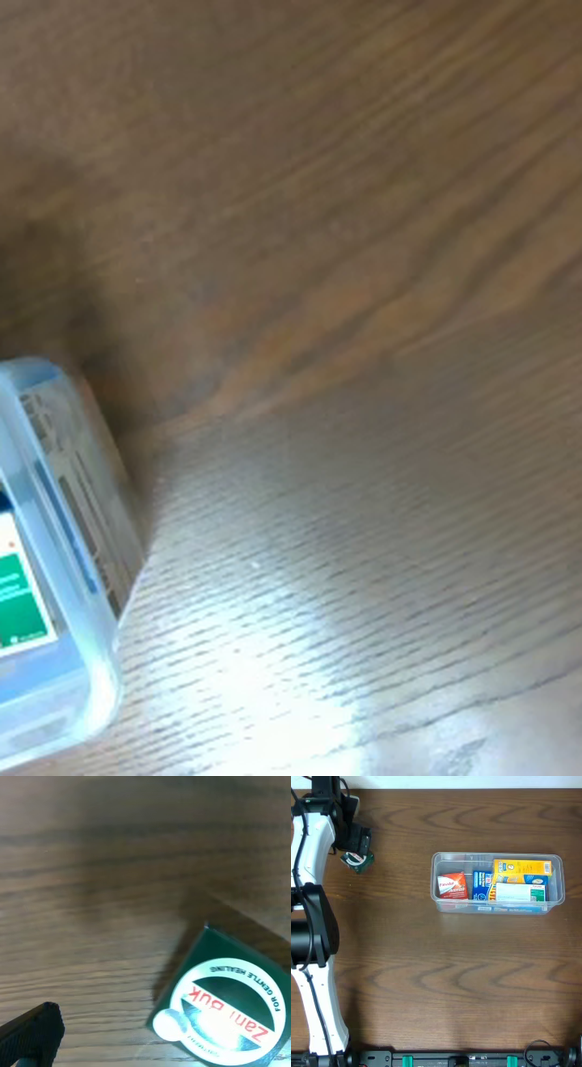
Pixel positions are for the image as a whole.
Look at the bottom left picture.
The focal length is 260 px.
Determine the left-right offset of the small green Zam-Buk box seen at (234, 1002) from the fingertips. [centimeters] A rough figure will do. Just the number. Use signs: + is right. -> +3
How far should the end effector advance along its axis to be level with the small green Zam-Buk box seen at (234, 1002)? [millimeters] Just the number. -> 28
